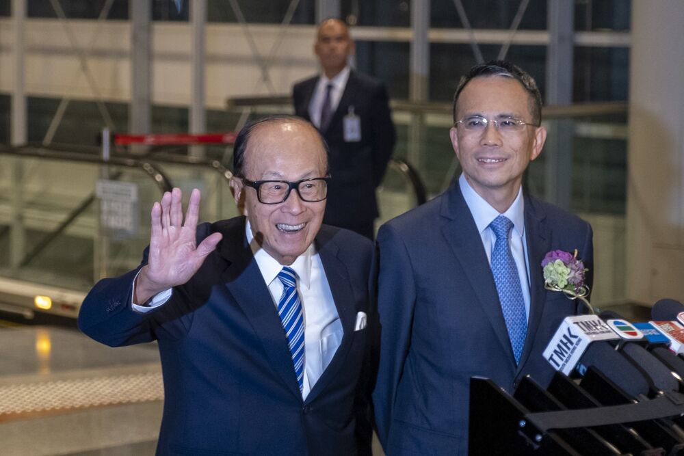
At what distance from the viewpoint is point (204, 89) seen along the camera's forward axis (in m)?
12.3

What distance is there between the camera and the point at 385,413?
2498 mm

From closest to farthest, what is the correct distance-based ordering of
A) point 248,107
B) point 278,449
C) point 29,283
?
point 278,449 → point 29,283 → point 248,107

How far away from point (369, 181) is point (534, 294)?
3674mm

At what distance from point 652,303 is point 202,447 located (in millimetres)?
5314

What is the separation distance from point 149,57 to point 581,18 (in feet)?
17.2

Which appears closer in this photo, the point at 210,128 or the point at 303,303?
the point at 303,303

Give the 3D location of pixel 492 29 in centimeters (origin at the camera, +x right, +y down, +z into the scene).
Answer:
(141, -187, 1032)

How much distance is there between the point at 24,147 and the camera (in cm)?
842

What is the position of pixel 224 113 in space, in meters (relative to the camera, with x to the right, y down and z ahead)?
(-1.33, -1.31, 12.47)

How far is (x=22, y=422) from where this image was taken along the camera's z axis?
12.6 feet

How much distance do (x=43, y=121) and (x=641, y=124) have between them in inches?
356

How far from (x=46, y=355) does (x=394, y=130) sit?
2412 mm

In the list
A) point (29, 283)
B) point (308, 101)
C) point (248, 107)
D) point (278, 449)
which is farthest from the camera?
point (248, 107)

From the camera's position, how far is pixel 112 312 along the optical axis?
2.12m

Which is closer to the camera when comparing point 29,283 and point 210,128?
point 29,283

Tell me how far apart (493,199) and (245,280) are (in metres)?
0.60

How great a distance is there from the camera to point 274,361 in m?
2.19

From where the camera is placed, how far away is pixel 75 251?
26.1 ft

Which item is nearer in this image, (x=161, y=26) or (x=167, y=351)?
(x=167, y=351)

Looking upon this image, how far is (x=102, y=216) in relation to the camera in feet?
24.5

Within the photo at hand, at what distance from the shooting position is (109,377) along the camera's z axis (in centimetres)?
439

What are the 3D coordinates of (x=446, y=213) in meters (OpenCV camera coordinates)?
(0.24, -0.03, 2.46)
